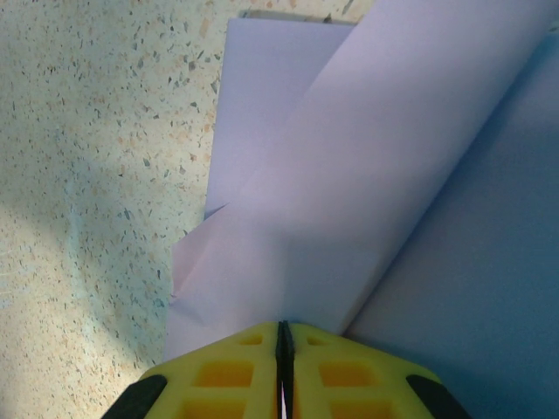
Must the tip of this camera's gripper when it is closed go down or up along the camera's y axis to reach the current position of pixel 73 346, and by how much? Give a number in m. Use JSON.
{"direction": "down", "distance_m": 0.042}

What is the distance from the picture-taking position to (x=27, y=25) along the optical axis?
179 millimetres

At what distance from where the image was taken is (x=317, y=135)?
0.250 feet

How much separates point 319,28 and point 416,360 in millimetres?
77

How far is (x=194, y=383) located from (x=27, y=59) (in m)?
0.21

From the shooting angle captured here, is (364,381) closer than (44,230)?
Yes

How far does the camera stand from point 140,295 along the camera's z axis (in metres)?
0.14

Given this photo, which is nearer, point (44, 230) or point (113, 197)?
point (113, 197)

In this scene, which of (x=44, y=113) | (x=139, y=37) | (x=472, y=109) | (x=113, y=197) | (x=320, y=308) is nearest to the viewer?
(x=472, y=109)

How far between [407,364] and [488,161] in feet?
0.14

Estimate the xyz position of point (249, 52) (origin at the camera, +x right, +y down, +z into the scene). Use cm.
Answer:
(-0.8, -4.3, 9.1)

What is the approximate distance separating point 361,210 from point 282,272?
0.03 meters

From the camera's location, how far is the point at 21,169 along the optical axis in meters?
0.21

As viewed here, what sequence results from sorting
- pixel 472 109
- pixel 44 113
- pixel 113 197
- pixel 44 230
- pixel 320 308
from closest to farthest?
pixel 472 109
pixel 320 308
pixel 113 197
pixel 44 113
pixel 44 230

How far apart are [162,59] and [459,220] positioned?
10.3cm

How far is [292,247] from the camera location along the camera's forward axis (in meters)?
0.08

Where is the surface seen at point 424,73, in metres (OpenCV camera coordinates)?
(0.026, -0.025, 0.061)

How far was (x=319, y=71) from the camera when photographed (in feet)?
0.26

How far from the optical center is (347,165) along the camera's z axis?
72mm

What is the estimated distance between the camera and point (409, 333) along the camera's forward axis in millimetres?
73

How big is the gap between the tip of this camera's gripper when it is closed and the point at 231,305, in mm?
19

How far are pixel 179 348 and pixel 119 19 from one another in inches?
4.88

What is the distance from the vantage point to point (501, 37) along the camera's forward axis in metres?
0.05

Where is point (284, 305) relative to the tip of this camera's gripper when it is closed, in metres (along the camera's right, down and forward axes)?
(0.000, -0.011, -0.005)

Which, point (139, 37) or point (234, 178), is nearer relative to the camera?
point (234, 178)

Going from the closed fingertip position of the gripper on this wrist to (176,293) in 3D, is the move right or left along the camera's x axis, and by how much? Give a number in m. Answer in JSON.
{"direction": "left", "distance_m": 0.038}

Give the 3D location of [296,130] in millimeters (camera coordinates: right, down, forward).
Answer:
(4, -19, 80)
